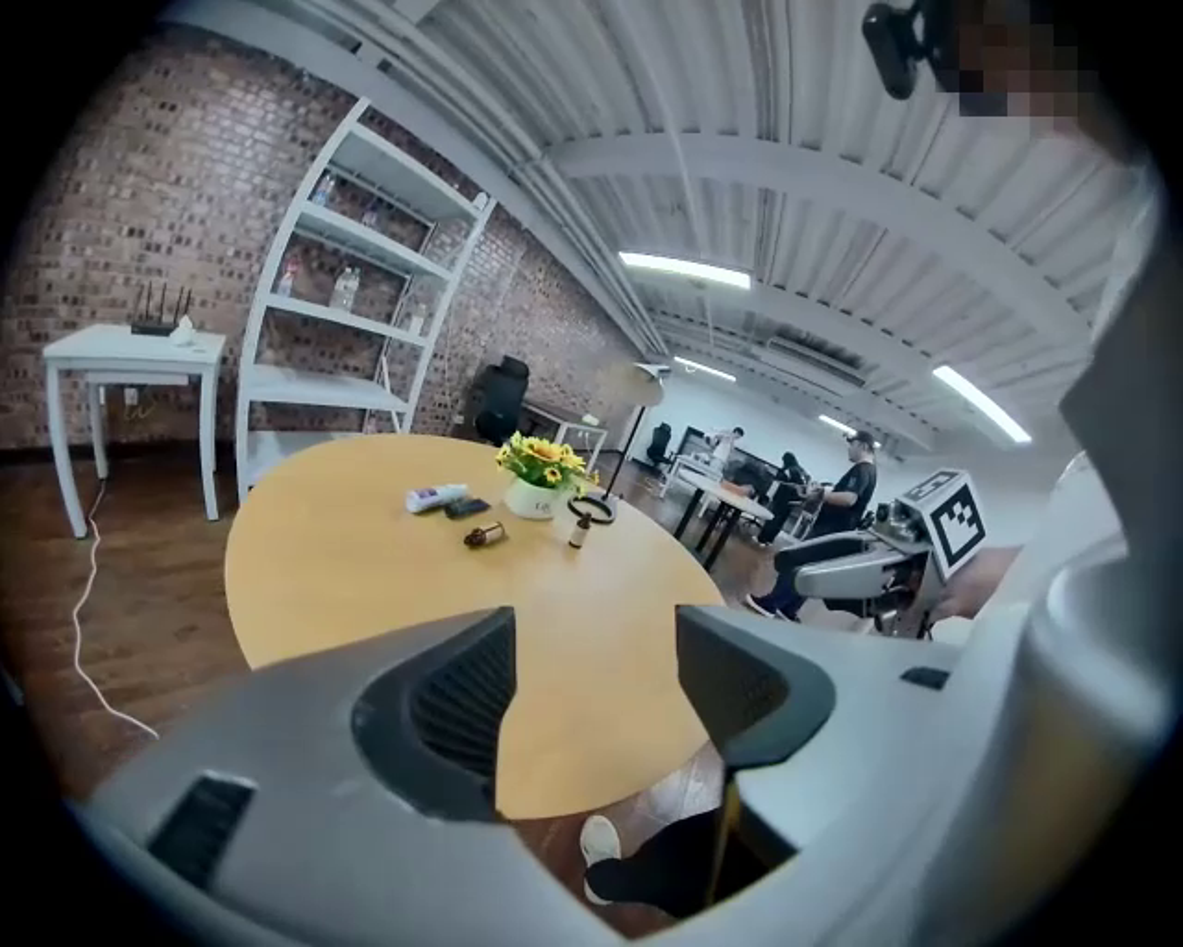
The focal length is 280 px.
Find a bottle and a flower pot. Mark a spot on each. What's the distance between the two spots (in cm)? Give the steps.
Bottle: pixel (581, 531), depth: about 57.0 cm
Flower pot: pixel (531, 502), depth: about 60.1 cm
Offset in the image plane: about 12.6 cm
Depth offset = 60.1 - 57.0 = 3.1 cm
Straight-line distance = sqrt(offset in the image plane^2 + depth offset^2) = sqrt(12.6^2 + 3.1^2) = 13.0 cm
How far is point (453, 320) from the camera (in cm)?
212.6
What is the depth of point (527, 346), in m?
3.01
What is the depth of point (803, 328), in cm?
236.8
